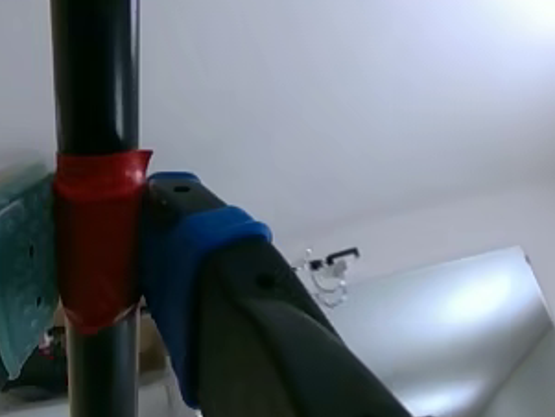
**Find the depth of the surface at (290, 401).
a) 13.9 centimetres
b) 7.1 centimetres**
b

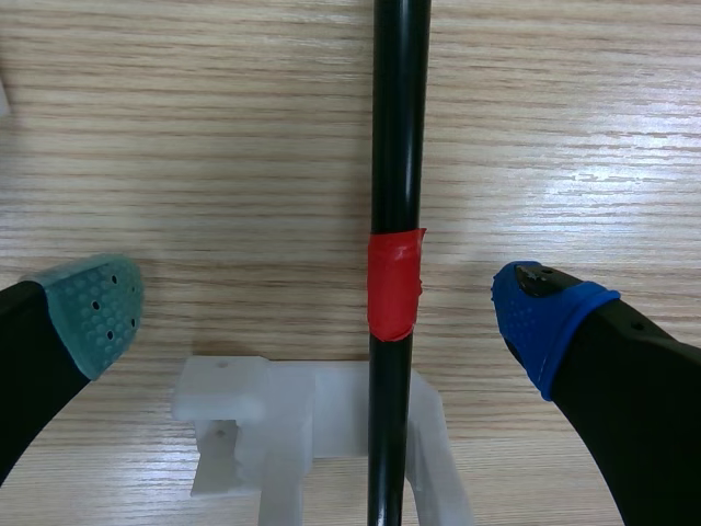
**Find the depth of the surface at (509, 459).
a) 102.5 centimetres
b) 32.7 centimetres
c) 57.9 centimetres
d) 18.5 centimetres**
d

